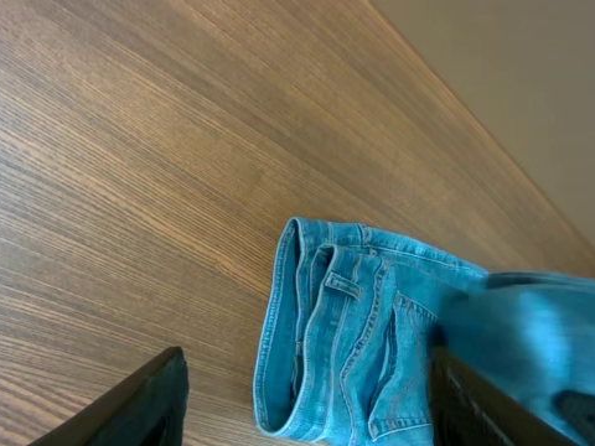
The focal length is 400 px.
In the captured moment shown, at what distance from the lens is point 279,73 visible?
1.300ft

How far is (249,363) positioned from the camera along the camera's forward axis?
33.8 centimetres

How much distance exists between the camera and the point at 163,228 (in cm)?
31.5

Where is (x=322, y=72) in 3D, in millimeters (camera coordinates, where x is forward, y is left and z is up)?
(427, -27, 160)

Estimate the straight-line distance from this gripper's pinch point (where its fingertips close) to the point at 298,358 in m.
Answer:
0.260

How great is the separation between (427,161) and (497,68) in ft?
0.482

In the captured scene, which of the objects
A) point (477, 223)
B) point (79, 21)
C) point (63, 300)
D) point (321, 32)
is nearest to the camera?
point (63, 300)

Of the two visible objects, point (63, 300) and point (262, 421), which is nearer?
point (63, 300)

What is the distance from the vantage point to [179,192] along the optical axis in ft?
1.069

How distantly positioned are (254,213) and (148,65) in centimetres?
14.9

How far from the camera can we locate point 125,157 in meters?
0.307

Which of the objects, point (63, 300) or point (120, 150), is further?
point (120, 150)

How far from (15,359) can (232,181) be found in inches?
7.75

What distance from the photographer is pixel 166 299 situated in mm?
308

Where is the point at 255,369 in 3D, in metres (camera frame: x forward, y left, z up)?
(0.337, 0.035, -0.123)

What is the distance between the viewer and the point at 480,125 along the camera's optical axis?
0.579m

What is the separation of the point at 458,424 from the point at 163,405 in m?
0.058

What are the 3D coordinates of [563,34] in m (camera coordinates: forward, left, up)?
(0.427, -0.291, 0.207)

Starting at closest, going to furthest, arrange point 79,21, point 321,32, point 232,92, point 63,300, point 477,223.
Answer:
point 63,300
point 79,21
point 232,92
point 321,32
point 477,223

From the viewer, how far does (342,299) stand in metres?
0.364

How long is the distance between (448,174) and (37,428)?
0.488 metres

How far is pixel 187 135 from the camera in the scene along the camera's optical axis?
1.104 ft

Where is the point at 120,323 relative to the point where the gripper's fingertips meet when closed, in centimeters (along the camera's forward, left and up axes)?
(19.4, 12.8, -3.8)

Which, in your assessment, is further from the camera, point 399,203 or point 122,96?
point 399,203

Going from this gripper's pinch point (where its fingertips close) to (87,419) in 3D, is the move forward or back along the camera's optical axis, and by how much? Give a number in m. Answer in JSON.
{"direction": "back", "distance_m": 0.032}

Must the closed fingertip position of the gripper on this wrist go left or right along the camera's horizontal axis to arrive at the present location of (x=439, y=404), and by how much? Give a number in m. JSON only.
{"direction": "right", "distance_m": 0.028}

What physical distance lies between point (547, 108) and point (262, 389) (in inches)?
19.54
